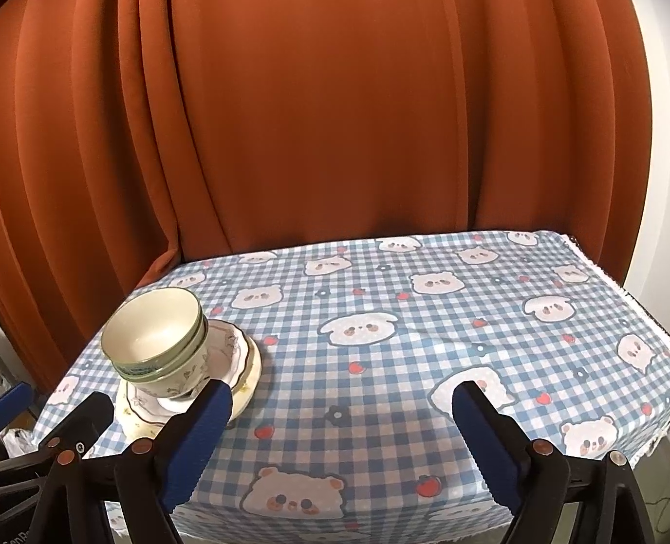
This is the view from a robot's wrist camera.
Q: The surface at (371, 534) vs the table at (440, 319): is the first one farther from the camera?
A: No.
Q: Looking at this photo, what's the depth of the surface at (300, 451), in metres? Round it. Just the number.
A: 0.27
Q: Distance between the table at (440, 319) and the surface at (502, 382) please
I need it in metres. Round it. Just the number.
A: 0.15
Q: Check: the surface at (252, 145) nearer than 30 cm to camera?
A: No.
